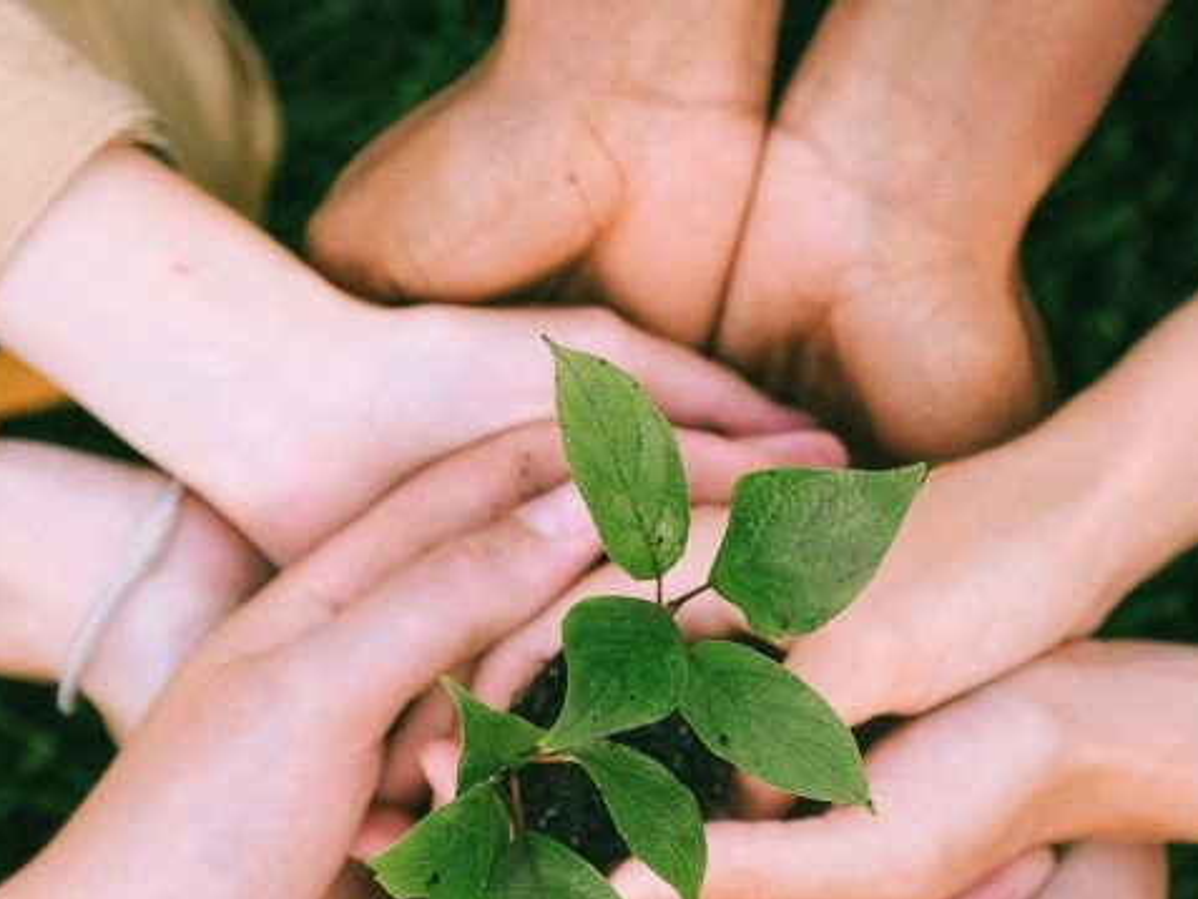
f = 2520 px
How distant is the surface at column 1086, row 312 from the thin bracelet @ column 119, row 591?
0.306m.
Depth reading at the thin bracelet?
0.633m.
Which is farther from the spot the photo was taken from, the surface at column 1086, row 312 or the surface at column 503, row 581?
The surface at column 1086, row 312.
Estimate the camera's range to the surface at column 420, row 169.
0.628m.
Straight-line distance, the surface at column 425, row 621 to the surface at column 503, row 581?
0.022m.
